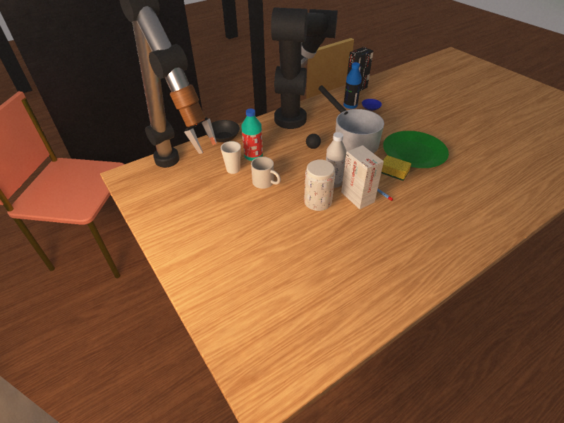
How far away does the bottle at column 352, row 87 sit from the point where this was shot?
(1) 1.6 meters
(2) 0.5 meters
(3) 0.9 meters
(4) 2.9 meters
(1)
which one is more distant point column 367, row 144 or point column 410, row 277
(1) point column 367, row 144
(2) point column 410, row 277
(1)
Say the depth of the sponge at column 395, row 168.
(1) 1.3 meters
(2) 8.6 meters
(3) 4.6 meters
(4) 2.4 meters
(1)
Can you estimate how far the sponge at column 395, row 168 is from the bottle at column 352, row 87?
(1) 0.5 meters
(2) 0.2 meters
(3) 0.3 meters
(1)
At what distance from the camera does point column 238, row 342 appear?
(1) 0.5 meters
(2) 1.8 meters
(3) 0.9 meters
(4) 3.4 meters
(3)
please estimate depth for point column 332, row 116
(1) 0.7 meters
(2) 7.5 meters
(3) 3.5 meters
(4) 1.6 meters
(4)
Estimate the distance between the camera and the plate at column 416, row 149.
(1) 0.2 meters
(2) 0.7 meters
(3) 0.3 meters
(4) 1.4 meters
(4)
